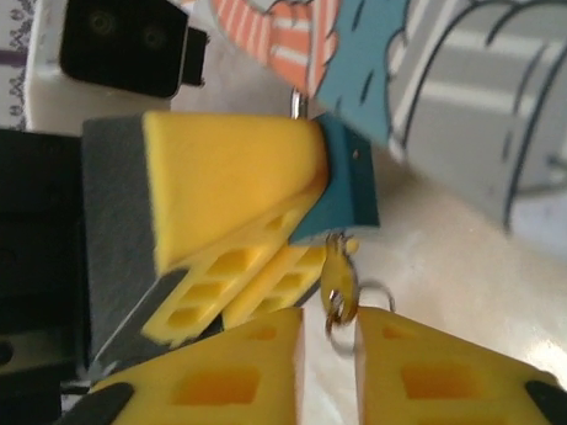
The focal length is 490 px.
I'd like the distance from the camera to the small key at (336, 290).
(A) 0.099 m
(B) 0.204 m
(A) 0.099 m
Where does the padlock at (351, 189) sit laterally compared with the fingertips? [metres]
0.005 m to the right
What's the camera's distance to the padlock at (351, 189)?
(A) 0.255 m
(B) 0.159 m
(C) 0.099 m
(C) 0.099 m
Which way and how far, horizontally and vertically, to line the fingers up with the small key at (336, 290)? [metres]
0.001 m to the right, 0.003 m up
